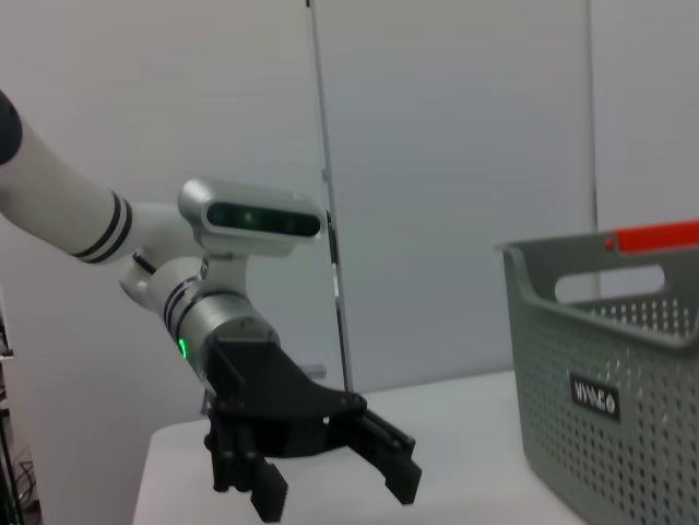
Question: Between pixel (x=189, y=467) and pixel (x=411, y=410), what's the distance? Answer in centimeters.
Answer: 25.3

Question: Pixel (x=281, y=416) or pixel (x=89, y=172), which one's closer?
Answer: pixel (x=281, y=416)

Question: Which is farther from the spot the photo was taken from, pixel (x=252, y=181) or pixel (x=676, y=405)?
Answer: pixel (x=252, y=181)

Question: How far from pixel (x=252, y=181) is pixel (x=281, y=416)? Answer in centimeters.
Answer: 46.1

